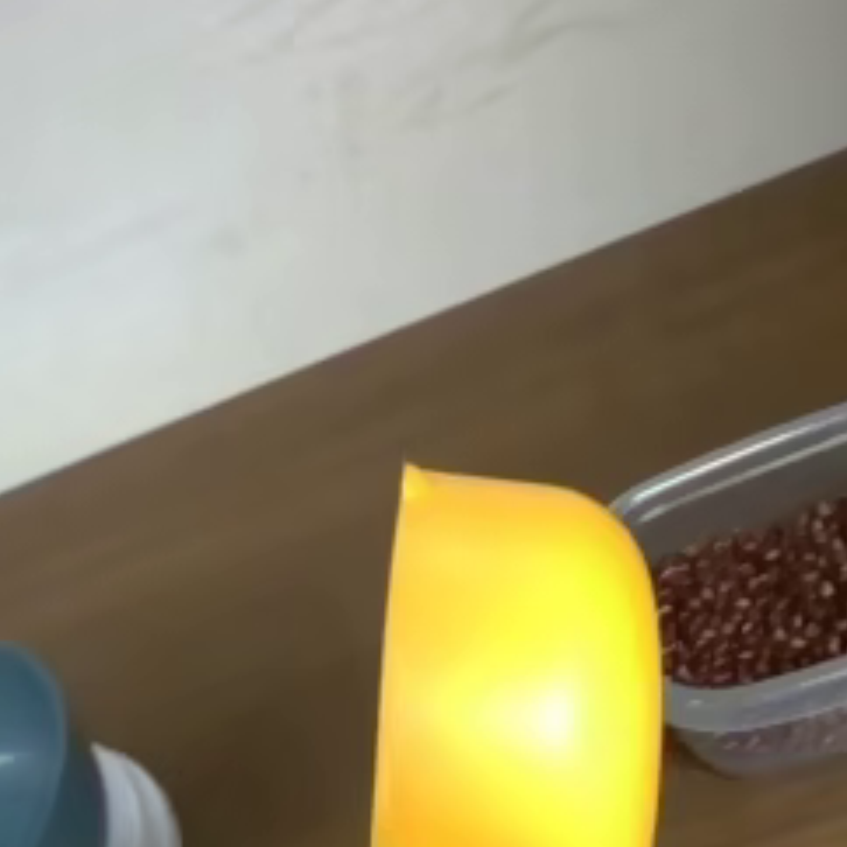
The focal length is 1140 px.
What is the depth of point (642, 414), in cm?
58.3
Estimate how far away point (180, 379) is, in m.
0.714
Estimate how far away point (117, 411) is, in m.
0.723
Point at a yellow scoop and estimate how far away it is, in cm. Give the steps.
Position in the image: (519, 733)
Opposite edges: (378, 726), (654, 747)
Span in the image = √((654 − 378)² + (747 − 726)²) = 277 px
Real span ≈ 2.8 cm
Distance = focal length × real span / span in the image = 1140 × 2.8 / 277 = 11.5 cm
